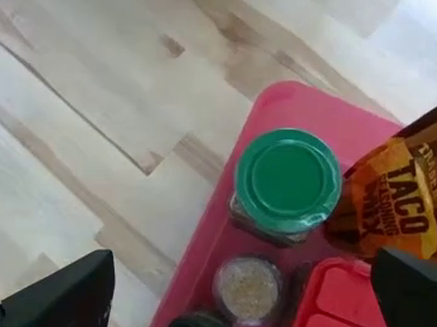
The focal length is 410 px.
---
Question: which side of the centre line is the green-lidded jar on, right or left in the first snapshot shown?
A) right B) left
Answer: A

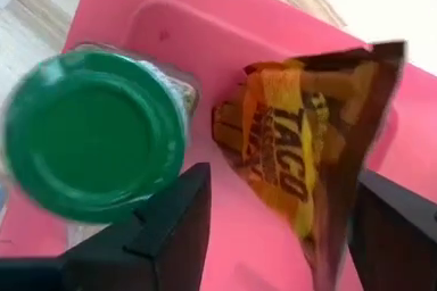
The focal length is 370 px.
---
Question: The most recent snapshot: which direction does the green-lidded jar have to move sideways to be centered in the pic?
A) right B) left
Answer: A

